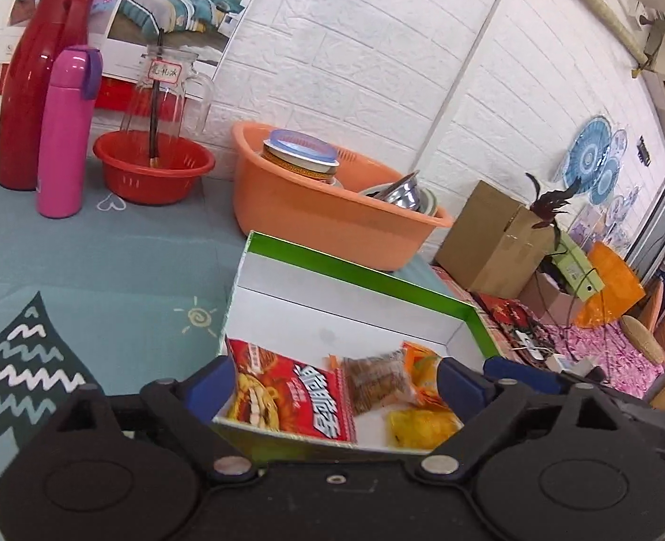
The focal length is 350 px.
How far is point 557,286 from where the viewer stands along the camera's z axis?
2.809 ft

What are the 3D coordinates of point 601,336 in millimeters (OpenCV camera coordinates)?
(1078, 258, 1087)

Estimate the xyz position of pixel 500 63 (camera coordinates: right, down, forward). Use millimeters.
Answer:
(371, -462, 616)

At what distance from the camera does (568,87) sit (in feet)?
2.322

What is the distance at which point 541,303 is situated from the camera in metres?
0.863

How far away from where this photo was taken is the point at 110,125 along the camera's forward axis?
436 mm

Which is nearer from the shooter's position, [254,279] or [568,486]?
[568,486]

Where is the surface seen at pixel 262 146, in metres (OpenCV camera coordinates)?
(-0.105, -0.187, 0.500)

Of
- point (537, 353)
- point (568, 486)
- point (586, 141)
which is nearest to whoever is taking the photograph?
point (568, 486)

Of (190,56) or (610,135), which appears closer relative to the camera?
(190,56)

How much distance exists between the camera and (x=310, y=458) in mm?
181

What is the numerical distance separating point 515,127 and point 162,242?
0.814m

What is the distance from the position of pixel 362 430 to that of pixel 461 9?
0.728 meters

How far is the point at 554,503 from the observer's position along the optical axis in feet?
0.134

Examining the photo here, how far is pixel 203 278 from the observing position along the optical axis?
0.351 meters

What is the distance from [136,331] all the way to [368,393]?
0.657ft

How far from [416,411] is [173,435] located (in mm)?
241

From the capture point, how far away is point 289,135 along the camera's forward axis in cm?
46.9

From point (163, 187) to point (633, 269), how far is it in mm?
2550

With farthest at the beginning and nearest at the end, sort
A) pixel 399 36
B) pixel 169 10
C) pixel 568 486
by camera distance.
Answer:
pixel 399 36
pixel 169 10
pixel 568 486

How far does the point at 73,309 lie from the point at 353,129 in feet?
1.800

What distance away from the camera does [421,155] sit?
0.701m

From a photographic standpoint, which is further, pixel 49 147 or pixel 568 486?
pixel 49 147
